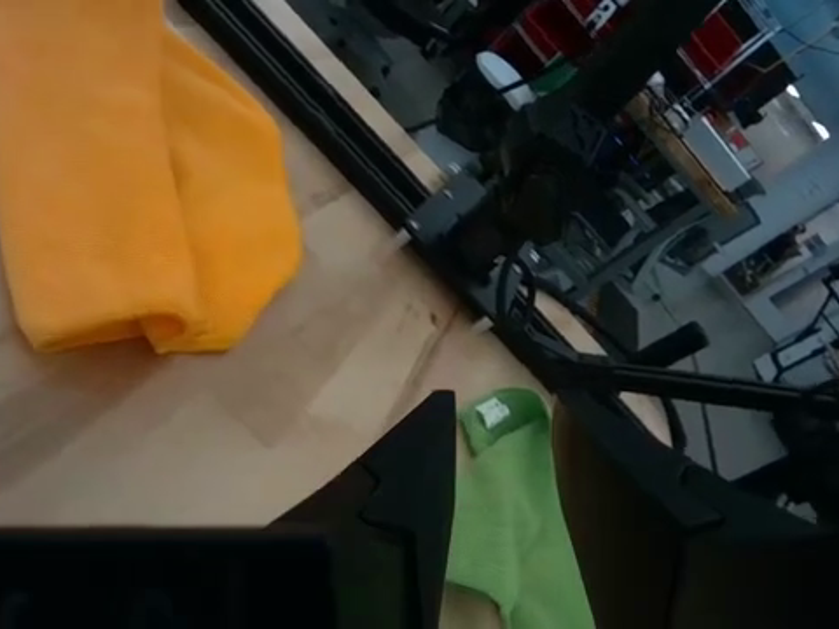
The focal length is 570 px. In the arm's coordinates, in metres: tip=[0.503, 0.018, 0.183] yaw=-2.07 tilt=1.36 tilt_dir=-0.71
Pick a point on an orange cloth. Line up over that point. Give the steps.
Orange cloth: pixel (131, 142)
Spot straight below the gripper: below the picture
Gap right in the picture ≈ -0.116 m
Gap up in the picture ≈ 0.228 m
Picture right, in the arm's axes = (cos(yaw), sin(yaw)) = (cos(-2.07), sin(-2.07)) = (-0.479, -0.878)
Picture up, in the arm's axes = (-sin(yaw), cos(yaw)) = (0.878, -0.479)
Move = gap right × picture right + gap up × picture up = -0.116 × (-0.479, -0.878) + 0.228 × (0.878, -0.479) = (0.256, -0.007) m
Target = tip + move = (0.503, 0.018) + (0.256, -0.007) = (0.759, 0.011) m
Distance to move = √(0.256² + (-0.007)²) = 0.256 m
Lined up already (within 0.02 m)? 0.256 ≥ 0.02, so no
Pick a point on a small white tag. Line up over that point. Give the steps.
Small white tag: pixel (493, 411)
Spot straight below the gripper: below the picture
Gap right in the picture ≈ 0.177 m
Gap up in the picture ≈ 0.229 m
Picture right, in the arm's axes = (cos(yaw), sin(yaw)) = (cos(-2.07), sin(-2.07)) = (-0.479, -0.878)
Picture up, in the arm's axes = (-sin(yaw), cos(yaw)) = (0.878, -0.479)
Move = gap right × picture right + gap up × picture up = 0.177 × (-0.479, -0.878) + 0.229 × (0.878, -0.479) = (0.116, -0.265) m
Target = tip + move = (0.503, 0.018) + (0.116, -0.265) = (0.619, -0.247) m
Distance to move = √(0.116² + (-0.265)²) = 0.289 m
Lined up already (within 0.02 m)? 0.289 ≥ 0.02, so no
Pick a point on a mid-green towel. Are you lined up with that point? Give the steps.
Mid-green towel: pixel (513, 559)
Spot straight below the gripper: below the picture
Gap right in the picture ≈ 0.175 m
Gap up in the picture ≈ 0.102 m
Picture right, in the arm's axes = (cos(yaw), sin(yaw)) = (cos(-2.07), sin(-2.07)) = (-0.479, -0.878)
Picture up, in the arm's axes = (-sin(yaw), cos(yaw)) = (0.878, -0.479)
Move = gap right × picture right + gap up × picture up = 0.175 × (-0.479, -0.878) + 0.102 × (0.878, -0.479) = (0.006, -0.203) m
Target = tip + move = (0.503, 0.018) + (0.006, -0.203) = (0.509, -0.185) m
Distance to move = √(0.006² + (-0.203)²) = 0.203 m
Lined up (within 0.02 m)? 0.203 ≥ 0.02, so no
